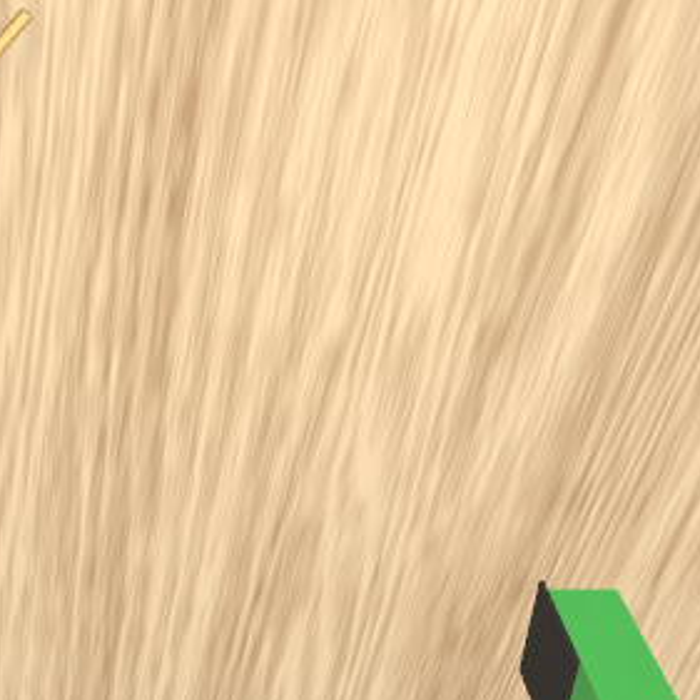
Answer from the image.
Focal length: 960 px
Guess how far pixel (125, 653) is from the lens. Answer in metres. 0.280
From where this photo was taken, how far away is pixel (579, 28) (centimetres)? 21.4
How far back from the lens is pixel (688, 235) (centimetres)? 24.3
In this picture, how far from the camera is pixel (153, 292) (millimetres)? 227
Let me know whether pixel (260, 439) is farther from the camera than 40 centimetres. No.
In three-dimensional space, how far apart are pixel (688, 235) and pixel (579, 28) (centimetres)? 6.0
